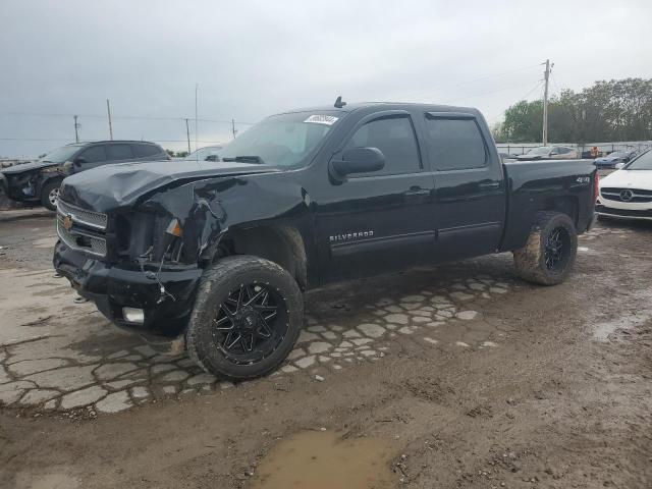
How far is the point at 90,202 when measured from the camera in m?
3.17

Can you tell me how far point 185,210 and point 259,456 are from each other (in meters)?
1.45

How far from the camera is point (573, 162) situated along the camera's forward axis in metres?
5.59

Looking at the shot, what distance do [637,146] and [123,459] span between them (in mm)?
58440

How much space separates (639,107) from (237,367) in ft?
241

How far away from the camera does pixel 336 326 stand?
4.27m

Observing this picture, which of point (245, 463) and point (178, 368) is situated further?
point (178, 368)

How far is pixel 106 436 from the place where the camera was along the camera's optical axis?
2650 mm

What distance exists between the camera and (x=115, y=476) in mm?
2334

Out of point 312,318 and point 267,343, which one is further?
point 312,318

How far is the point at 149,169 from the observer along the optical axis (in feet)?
10.7

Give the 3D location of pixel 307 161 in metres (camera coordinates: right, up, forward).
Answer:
(-0.14, 0.61, 3.70)

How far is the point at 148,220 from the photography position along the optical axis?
9.83ft

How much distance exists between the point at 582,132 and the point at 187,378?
231 ft

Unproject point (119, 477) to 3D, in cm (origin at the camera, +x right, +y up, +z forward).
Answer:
(-96, -108, 233)

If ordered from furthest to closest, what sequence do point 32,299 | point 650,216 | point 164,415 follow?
point 650,216 → point 32,299 → point 164,415

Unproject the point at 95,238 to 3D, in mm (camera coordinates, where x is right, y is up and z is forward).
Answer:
(-1462, 36, 3180)

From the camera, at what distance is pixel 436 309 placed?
4691mm

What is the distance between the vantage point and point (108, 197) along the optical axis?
3066mm

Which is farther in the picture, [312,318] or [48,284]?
[48,284]

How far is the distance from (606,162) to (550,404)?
3332 cm

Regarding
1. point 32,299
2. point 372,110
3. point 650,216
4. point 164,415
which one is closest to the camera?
point 164,415

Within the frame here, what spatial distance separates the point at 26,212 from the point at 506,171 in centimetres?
1224
